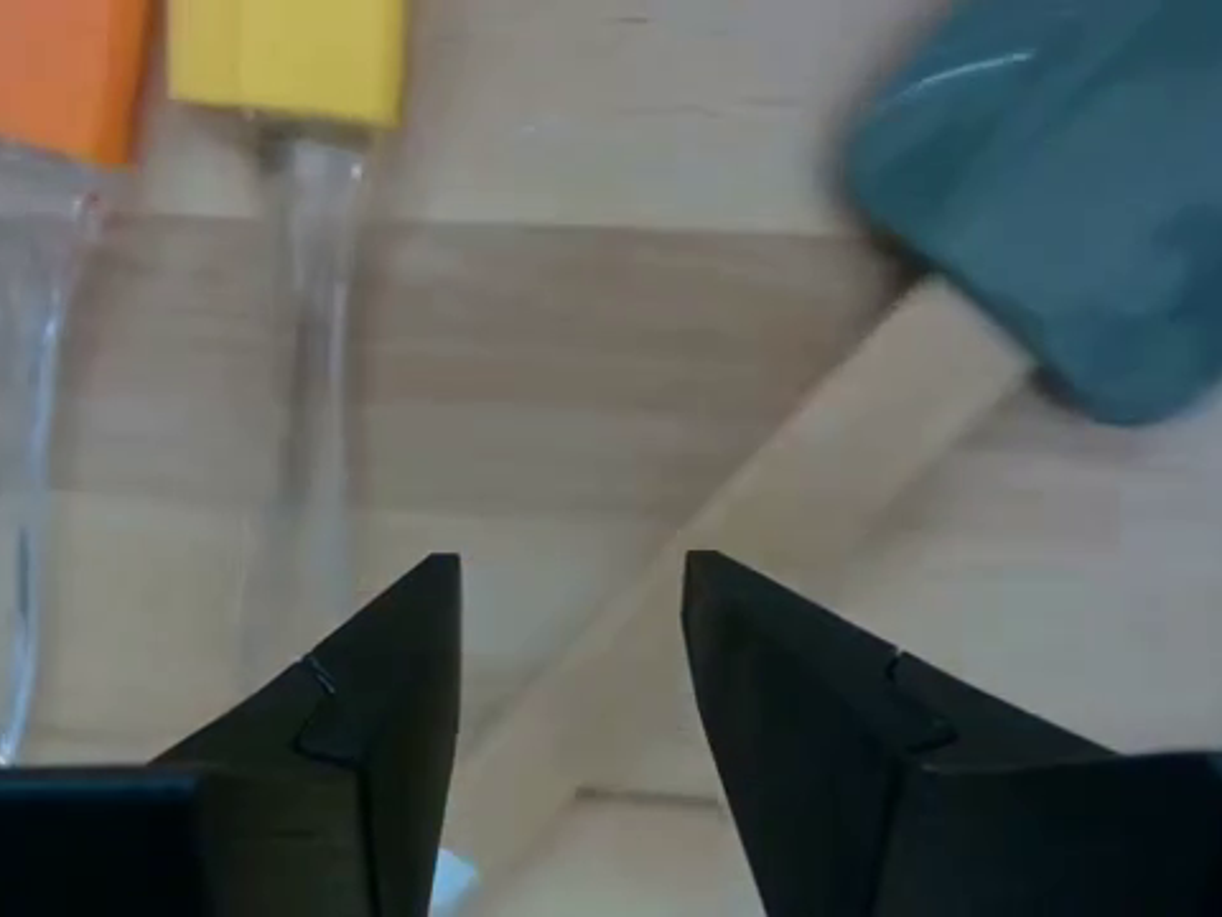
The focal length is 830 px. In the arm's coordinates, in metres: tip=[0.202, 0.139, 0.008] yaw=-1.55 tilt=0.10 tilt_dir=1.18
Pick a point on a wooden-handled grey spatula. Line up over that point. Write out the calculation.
Wooden-handled grey spatula: pixel (1078, 217)
Going straight down, the gripper lands at: (592, 532)
Offset right in the picture ≈ 0.061 m
Offset up in the picture ≈ 0.048 m
Picture right, in the arm's axes = (cos(yaw), sin(yaw)) = (cos(-1.55), sin(-1.55)) = (0.021, -1.000)
Picture up, in the arm's axes = (-sin(yaw), cos(yaw)) = (1.000, 0.021)
Move = offset right × picture right + offset up × picture up = 0.061 × (0.021, -1.000) + 0.048 × (1.000, 0.021) = (0.049, -0.060) m
New position = tip + move = (0.202, 0.139) + (0.049, -0.060) = (0.251, 0.079) m
Distance to move = √(0.049² + (-0.060)²) = 0.077 m
Lined up before the move (within 0.02 m)? 0.077 ≥ 0.02, so no
